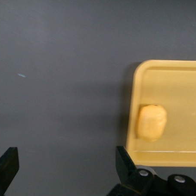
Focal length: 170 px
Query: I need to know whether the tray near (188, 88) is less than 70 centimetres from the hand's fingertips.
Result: yep
